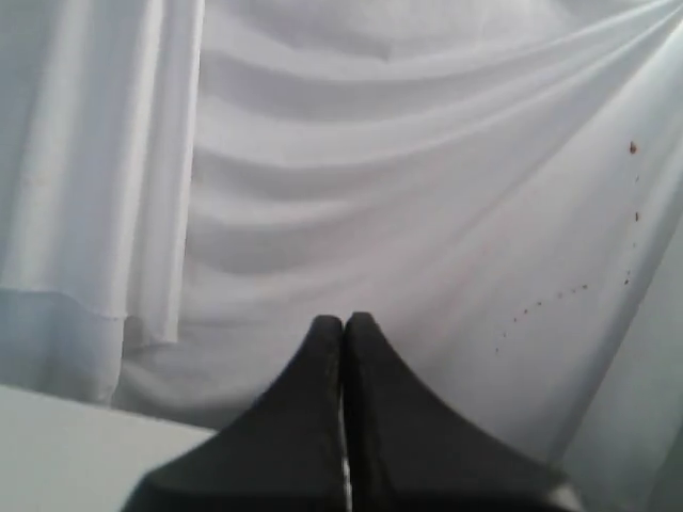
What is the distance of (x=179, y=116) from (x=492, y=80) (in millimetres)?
481

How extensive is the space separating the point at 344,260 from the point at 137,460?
424 millimetres

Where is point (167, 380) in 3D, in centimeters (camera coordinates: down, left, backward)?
(26.0, 30.3, -93.0)

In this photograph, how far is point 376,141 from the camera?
0.83m

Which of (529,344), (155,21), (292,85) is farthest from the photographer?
(529,344)

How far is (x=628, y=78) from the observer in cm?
84.2

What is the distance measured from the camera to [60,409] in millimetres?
681

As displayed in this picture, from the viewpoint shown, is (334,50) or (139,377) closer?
(334,50)

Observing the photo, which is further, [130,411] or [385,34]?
[130,411]

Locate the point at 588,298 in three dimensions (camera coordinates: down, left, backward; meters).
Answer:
(0.113, -0.428, -0.910)

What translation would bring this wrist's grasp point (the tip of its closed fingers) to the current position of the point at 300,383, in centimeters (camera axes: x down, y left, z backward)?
(-0.8, 0.8, 3.5)

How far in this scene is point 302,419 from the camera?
0.07m

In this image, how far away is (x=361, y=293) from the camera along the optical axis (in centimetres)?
89.9

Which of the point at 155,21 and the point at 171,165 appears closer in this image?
the point at 155,21

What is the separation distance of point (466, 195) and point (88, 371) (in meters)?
0.68

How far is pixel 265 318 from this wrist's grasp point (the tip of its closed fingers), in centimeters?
80.8

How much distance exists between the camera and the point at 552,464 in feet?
3.30

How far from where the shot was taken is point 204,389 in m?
0.93

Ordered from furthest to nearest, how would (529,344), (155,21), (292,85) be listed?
(529,344) → (292,85) → (155,21)

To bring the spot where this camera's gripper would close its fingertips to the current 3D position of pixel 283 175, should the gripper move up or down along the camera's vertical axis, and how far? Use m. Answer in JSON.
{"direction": "up", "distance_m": 0.122}

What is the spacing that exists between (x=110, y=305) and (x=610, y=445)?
93.1 cm

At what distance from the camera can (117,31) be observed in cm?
72.0

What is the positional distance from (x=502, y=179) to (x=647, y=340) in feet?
1.33

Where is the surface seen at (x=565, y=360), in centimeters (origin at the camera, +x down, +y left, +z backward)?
(22.5, -39.7, -93.2)

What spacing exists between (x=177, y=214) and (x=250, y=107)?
0.20 metres

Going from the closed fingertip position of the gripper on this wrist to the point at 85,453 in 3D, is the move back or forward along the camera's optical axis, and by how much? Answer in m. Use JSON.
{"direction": "forward", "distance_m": 0.493}

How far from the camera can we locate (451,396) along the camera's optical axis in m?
0.94
